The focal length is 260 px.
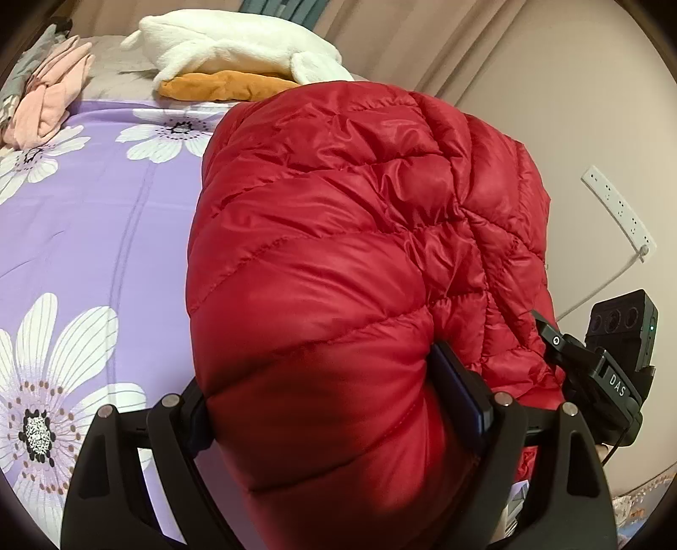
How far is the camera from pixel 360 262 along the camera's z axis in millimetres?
78

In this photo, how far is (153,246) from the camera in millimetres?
193

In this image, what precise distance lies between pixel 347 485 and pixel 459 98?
1.730m

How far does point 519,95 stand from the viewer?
870 millimetres

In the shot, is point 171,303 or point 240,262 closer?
point 240,262

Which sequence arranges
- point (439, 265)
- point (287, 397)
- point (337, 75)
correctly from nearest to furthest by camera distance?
point (287, 397)
point (439, 265)
point (337, 75)

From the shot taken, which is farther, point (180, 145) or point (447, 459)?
point (180, 145)

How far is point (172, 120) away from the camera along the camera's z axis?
1.036 feet

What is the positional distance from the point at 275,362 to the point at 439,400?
63mm

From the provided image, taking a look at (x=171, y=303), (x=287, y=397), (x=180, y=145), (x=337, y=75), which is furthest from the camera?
(x=337, y=75)

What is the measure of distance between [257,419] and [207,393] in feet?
0.073

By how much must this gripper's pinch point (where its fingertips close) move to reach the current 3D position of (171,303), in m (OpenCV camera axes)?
(-0.129, -0.016, 0.042)

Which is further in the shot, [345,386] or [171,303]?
[171,303]

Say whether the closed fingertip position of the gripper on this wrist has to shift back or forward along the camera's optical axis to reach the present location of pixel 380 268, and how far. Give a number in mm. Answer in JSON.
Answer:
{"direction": "back", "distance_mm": 50}

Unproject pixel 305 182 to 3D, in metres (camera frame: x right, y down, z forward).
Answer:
(-0.011, -0.033, 0.086)

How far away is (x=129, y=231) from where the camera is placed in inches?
7.36

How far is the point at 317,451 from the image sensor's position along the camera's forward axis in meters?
0.061

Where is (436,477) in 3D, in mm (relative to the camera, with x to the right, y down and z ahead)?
(31, 64, 62)

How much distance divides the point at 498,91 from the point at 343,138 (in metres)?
1.602

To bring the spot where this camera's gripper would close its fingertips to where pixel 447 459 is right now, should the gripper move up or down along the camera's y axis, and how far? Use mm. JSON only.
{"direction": "down", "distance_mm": 25}

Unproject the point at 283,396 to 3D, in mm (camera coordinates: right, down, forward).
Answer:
(-15, 32, 65)

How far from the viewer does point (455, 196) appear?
98mm

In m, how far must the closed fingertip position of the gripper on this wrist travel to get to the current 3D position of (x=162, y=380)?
0.123

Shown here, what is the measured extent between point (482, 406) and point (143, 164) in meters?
0.394

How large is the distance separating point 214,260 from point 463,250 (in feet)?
0.308

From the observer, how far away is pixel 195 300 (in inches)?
3.19

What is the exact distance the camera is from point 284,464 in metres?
0.062
